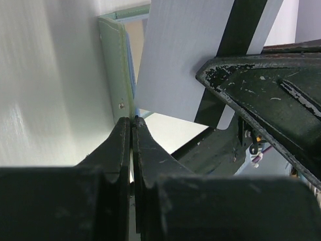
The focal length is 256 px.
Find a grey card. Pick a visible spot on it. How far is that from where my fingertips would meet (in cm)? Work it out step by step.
Where the fingertips would meet: at (132, 123), depth ≈ 14.9 cm
Grey card: at (193, 25), depth ≈ 11.5 cm
Ahead = object depth − fingertip depth = 11.5 − 14.9 = -3.4 cm
Right of the fingertips ≈ 2.7 cm
Down from the fingertips ≈ -4.9 cm
Straight-line distance = √(ahead² + right² + down²) = √((-3.4)² + 2.7² + (-4.9)²) = 6.5 cm
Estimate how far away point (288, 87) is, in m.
0.113
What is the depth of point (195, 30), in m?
0.116
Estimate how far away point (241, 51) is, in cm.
11.8
